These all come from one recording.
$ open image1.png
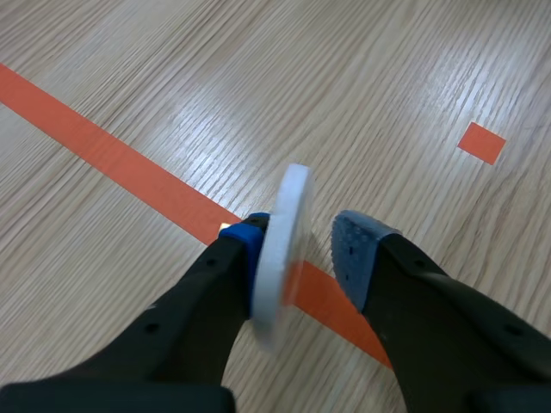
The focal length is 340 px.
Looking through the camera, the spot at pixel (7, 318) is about 15 cm away.
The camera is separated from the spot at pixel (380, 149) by 18 cm.
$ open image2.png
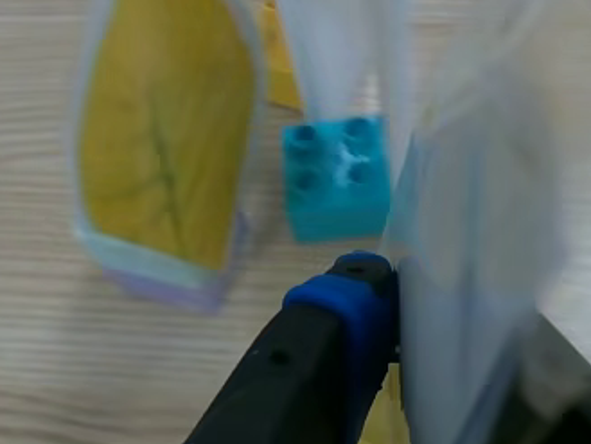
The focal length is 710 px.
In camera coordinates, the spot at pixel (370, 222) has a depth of 21 cm.
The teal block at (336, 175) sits 21 cm from the camera.
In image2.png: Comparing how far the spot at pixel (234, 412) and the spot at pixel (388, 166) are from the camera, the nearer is the spot at pixel (234, 412).
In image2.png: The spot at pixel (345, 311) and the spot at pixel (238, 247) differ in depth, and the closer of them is the spot at pixel (345, 311).
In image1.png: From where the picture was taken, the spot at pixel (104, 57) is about 21 cm away.
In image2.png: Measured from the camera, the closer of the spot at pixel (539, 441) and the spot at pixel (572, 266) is the spot at pixel (539, 441).
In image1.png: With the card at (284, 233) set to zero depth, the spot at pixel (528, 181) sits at 6 cm.
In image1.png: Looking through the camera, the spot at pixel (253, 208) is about 17 cm away.
